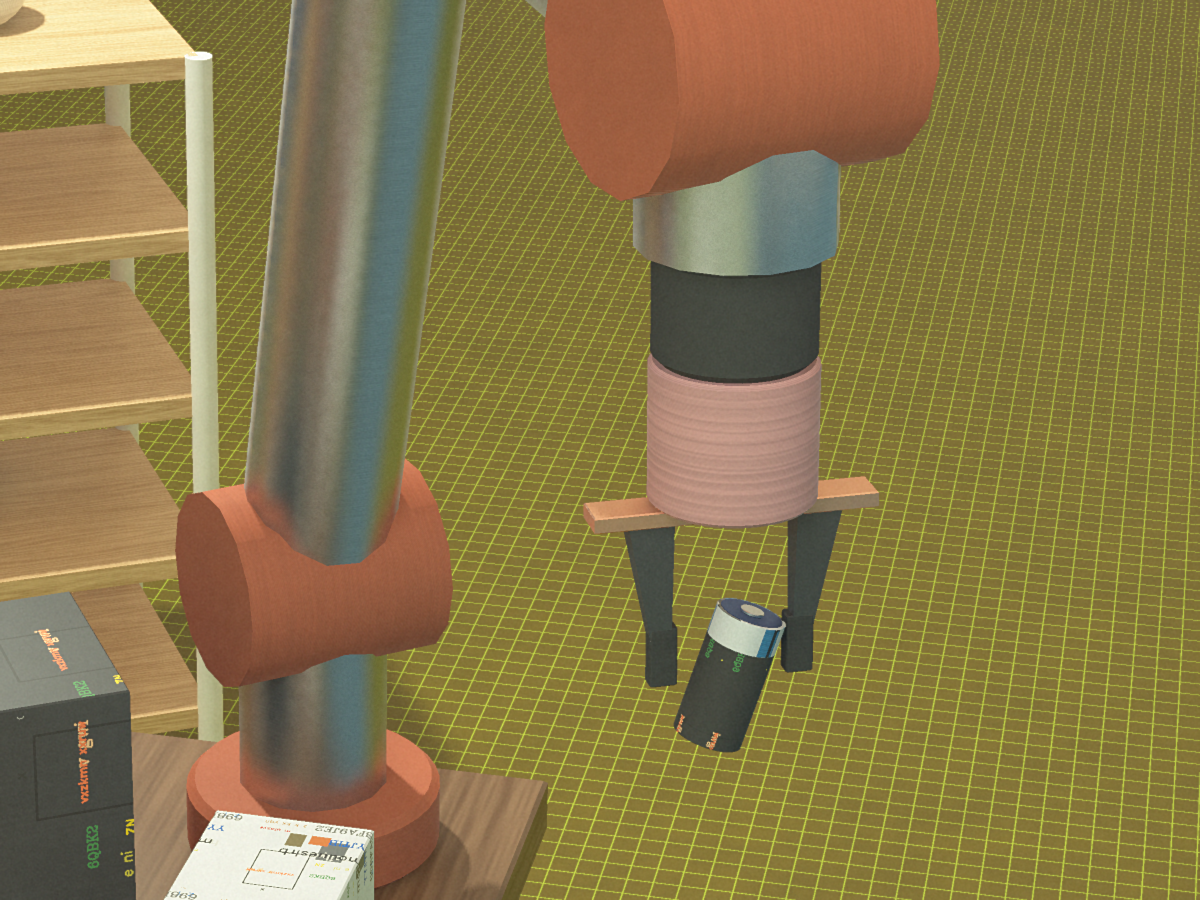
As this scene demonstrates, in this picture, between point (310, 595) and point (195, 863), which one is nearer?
point (195, 863)

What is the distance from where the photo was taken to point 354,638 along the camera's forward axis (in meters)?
1.525

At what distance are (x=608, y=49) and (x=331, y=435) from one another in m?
0.404

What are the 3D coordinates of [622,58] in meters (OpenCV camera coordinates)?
(0.007, -0.128, 1.091)

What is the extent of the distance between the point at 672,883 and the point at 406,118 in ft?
5.218

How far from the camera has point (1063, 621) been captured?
11.002 ft

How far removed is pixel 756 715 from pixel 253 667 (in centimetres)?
168.2

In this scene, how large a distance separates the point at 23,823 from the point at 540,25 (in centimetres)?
382.5

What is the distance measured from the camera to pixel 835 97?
109.4cm

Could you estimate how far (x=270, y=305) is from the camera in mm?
1446

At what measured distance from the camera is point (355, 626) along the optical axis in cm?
152.1

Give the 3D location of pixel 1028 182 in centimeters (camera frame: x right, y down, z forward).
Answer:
(58.5, -36.5, 456.2)

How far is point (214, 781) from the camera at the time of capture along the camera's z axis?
62.46 inches

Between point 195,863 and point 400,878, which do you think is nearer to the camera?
point 195,863

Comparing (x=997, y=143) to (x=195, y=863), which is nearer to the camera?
(x=195, y=863)

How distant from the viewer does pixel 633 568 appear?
3.883 feet

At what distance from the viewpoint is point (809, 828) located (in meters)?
2.966

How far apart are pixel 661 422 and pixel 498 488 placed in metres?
2.451

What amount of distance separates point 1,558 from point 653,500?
5.379ft

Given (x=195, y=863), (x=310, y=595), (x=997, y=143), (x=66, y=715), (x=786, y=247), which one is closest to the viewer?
(x=786, y=247)

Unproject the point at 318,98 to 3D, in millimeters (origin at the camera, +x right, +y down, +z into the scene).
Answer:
(-116, -144, 1371)

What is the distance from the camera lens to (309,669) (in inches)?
60.34

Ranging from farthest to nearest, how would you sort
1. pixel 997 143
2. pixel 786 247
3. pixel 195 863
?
pixel 997 143 → pixel 195 863 → pixel 786 247
